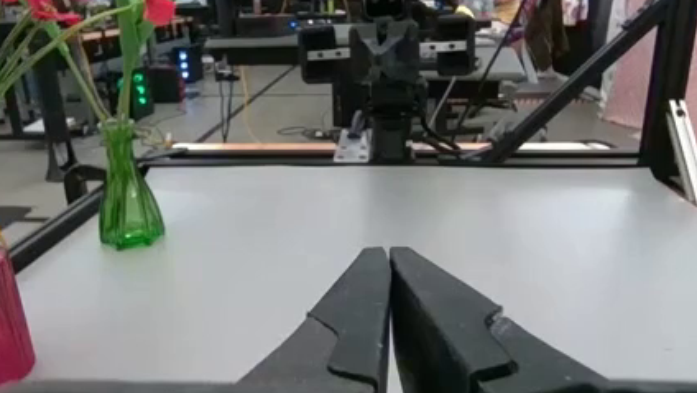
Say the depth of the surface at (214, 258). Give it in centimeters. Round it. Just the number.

52

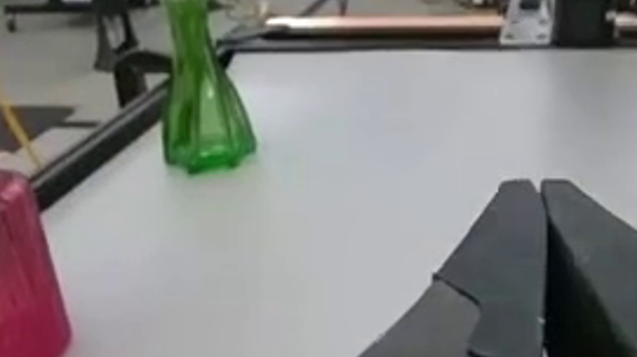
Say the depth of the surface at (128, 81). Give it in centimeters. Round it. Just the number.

76

